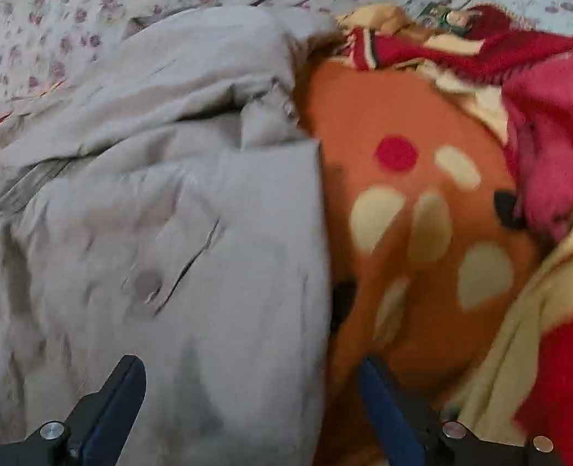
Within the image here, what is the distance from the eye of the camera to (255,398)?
0.354ft

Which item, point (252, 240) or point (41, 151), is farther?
point (41, 151)

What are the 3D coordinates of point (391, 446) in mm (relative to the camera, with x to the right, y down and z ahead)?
(30, 56, 75)

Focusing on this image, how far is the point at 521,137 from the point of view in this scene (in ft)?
0.59

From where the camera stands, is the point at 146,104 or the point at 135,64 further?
the point at 135,64

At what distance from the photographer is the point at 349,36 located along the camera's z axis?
0.30 metres

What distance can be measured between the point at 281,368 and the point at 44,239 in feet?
0.52

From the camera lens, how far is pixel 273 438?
10.0cm

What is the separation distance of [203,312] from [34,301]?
0.11 meters

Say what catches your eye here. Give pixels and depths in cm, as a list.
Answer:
- blanket (462, 235): 15.6 cm

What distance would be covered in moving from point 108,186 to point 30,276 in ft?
0.24

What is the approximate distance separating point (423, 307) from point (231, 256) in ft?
0.29

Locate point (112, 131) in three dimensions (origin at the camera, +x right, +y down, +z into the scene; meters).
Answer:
(-0.125, -0.079, 0.221)

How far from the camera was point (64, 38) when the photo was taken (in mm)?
402

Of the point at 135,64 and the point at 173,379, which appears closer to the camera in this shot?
the point at 173,379

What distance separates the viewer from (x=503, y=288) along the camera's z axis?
0.14 meters

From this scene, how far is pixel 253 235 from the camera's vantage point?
5.69 inches

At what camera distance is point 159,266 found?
0.15 meters
